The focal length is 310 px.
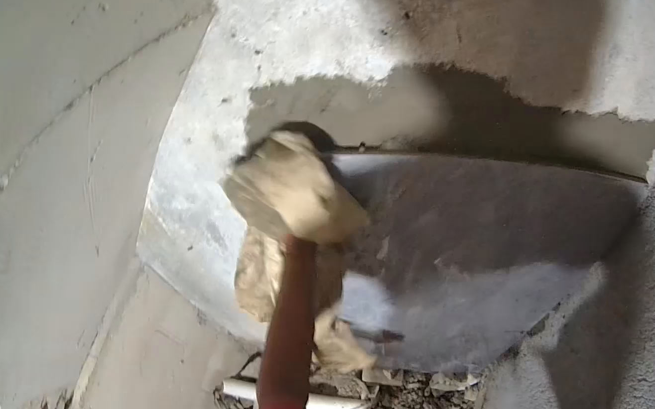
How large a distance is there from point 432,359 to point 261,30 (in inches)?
62.15

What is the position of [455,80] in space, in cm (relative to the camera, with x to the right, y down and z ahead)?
(13.7, -13.8, 29.4)

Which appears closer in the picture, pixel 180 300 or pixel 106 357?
pixel 106 357

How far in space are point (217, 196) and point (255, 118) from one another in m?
0.21

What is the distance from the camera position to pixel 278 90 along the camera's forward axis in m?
0.36

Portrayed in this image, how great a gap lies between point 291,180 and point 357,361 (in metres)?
0.71

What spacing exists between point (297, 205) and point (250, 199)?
7.0cm

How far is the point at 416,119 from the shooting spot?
34.6 centimetres

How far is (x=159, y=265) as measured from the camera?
0.94m

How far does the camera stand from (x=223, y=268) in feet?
2.64

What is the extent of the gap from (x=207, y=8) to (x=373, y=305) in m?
0.72

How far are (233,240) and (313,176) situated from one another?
15.81 inches

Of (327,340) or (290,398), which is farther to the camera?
(327,340)

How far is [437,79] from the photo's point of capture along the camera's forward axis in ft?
0.98

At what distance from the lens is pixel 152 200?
2.015 feet

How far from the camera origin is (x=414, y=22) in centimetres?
25.9

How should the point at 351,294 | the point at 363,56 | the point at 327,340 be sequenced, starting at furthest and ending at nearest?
the point at 327,340 > the point at 351,294 > the point at 363,56

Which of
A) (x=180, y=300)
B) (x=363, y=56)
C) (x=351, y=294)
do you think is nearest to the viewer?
(x=363, y=56)

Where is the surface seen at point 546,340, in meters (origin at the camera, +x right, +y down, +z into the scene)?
(0.608, 0.351, 0.620)

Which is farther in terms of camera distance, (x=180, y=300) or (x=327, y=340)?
(x=180, y=300)

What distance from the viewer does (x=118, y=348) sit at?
0.79 meters

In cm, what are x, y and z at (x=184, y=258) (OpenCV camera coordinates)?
(-42.6, 15.0, 83.1)

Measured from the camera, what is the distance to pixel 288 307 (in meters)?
0.39
